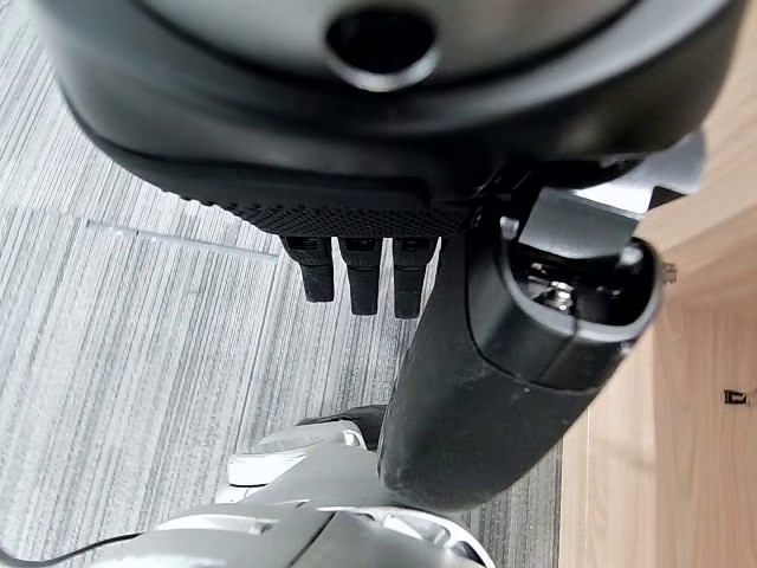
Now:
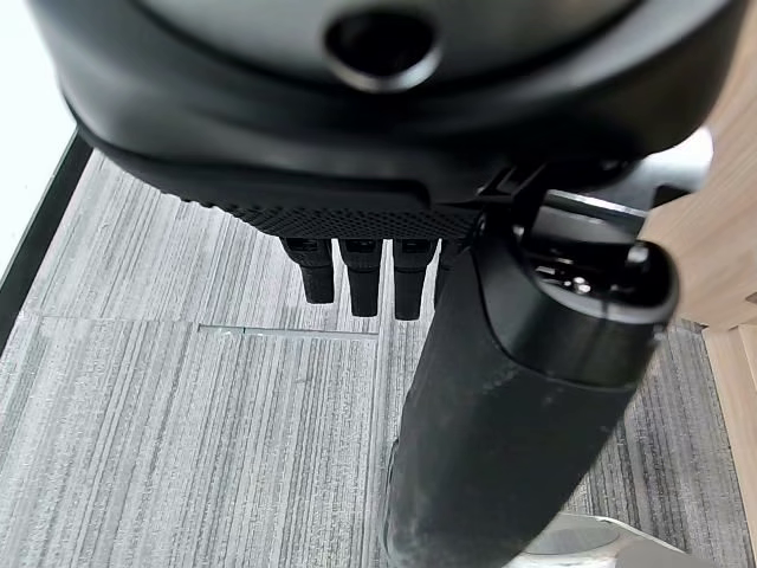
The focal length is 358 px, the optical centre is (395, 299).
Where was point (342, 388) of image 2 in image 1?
[234, 304]
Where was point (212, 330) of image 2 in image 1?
[102, 228]
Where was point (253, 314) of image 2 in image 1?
[148, 217]
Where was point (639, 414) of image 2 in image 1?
hidden
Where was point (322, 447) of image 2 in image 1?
[208, 356]
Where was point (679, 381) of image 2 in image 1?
hidden
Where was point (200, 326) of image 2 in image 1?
[89, 221]
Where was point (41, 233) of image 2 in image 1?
out of view
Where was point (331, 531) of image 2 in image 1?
[209, 430]
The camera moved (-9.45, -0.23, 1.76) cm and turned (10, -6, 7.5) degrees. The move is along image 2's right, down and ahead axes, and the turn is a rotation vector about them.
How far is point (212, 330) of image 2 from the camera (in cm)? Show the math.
Match in image 1: (102, 228)
Lens distortion: small
Corrected for the turn = (102, 228) rotated by (-10, 6, -7.5) degrees = (160, 327)
Parallax in x = 160 − 212 = -52 px
Pixels from centre = 160 − 395 = -235 px
Depth = (focal length × move right − pixels from centre × move ahead) ÷ parallax = (358 × (-9.45) − (-235) × 1.76) ÷ (-52) = (-3383.1 − (-413.6)) ÷ (-52) = -2969.5 ÷ (-52) = 57.1 cm
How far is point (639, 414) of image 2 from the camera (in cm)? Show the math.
Match in image 1: hidden, so can't triangulate
Estimated depth ≈ 49.6 cm
